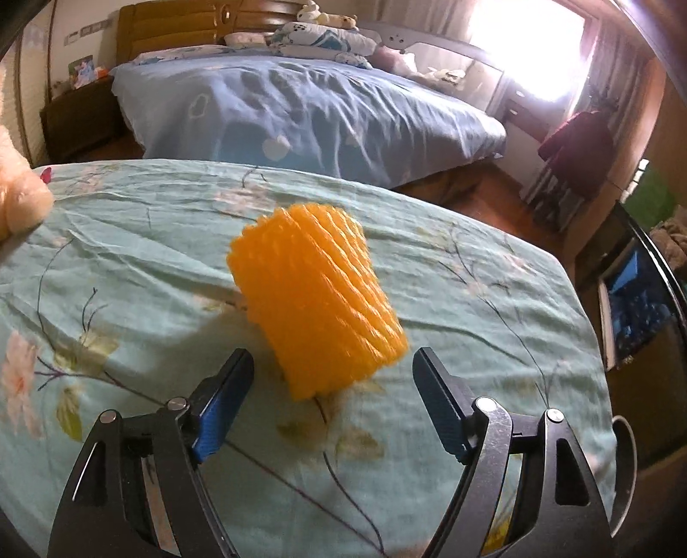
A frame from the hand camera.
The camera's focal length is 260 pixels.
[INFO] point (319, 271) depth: 0.09m
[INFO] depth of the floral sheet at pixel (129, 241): 0.14m
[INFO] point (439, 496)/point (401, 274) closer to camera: point (439, 496)
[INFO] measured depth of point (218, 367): 0.11m
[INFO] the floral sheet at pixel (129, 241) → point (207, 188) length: 0.08m
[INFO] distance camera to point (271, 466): 0.09m
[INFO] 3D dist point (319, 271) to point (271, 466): 0.08m
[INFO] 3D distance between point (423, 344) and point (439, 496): 0.09m
